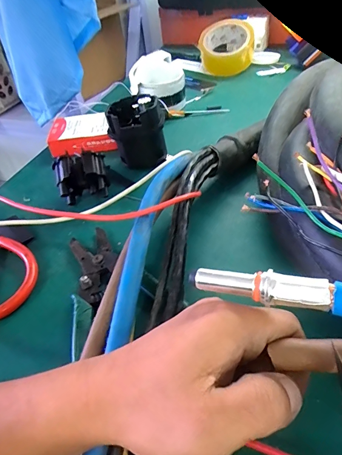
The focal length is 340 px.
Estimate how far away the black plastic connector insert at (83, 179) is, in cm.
39.4
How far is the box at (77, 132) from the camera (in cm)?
50.5
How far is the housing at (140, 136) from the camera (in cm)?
44.6
